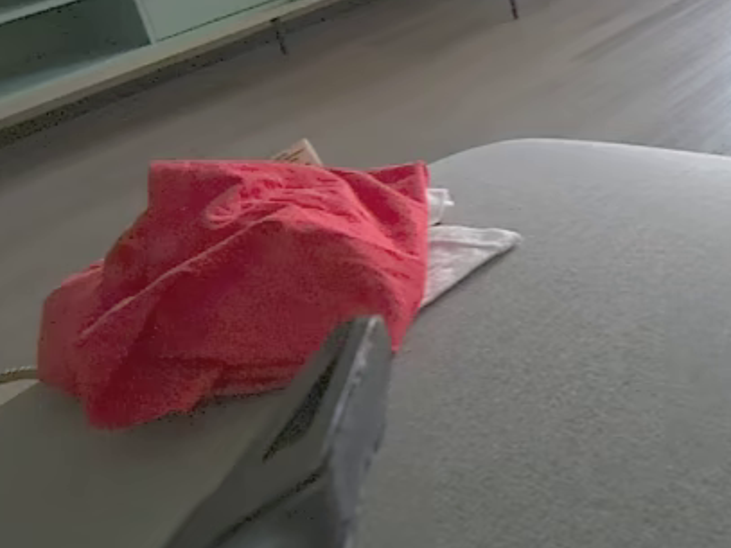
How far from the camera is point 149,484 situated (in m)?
0.362

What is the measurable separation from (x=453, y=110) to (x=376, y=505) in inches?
60.70

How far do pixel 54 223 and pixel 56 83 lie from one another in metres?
0.408

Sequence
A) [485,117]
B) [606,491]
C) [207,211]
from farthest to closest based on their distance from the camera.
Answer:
[485,117] → [207,211] → [606,491]

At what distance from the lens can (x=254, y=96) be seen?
221.2 centimetres

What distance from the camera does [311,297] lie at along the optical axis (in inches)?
14.85

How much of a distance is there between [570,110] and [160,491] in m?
1.396

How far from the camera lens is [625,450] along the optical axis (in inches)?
11.34

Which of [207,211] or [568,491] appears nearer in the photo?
[568,491]

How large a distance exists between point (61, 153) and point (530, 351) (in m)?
2.009

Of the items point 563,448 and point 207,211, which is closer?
point 563,448

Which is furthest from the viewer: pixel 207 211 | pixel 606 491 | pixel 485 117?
pixel 485 117

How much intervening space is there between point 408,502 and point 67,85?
1.934 m

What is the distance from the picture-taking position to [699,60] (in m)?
1.670

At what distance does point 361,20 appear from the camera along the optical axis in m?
2.623

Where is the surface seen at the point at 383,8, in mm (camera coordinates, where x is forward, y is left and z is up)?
(2726, -54, 817)

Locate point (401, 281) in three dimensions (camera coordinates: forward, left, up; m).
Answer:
(0.395, -0.017, -0.003)

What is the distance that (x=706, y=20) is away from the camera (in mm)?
1857

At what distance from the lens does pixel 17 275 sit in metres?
1.627

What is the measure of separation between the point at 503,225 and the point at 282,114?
5.408 ft

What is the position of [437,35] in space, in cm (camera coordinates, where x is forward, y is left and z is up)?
(228.1, -18.4, 61.8)

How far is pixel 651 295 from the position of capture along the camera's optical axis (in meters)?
0.361

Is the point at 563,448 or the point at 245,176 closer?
the point at 563,448
